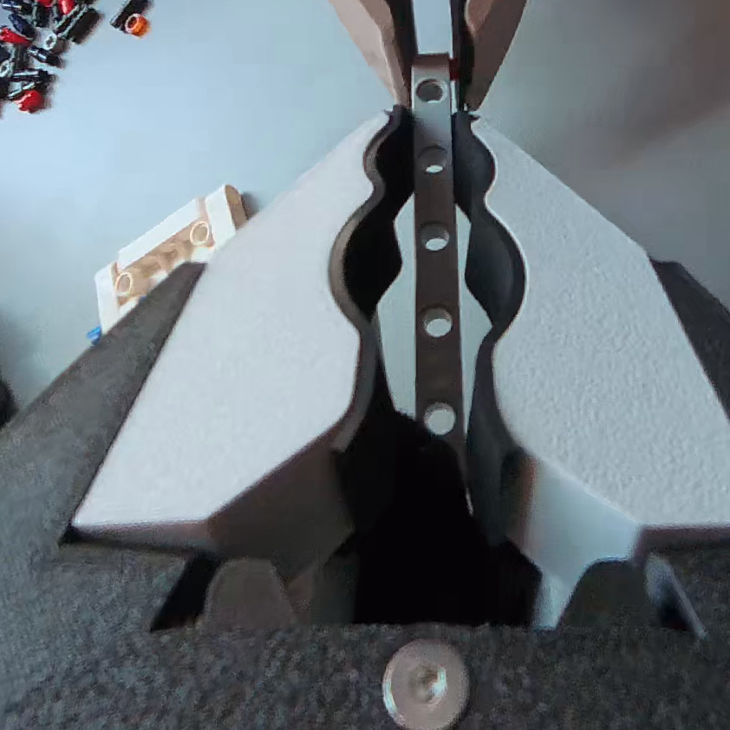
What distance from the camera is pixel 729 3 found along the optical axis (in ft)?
0.448

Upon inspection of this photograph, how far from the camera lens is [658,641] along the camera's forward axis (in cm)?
5.6

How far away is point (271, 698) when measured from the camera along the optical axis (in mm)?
57

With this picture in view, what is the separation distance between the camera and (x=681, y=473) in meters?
0.070

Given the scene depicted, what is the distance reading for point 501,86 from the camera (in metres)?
0.167

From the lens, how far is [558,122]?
0.158 m
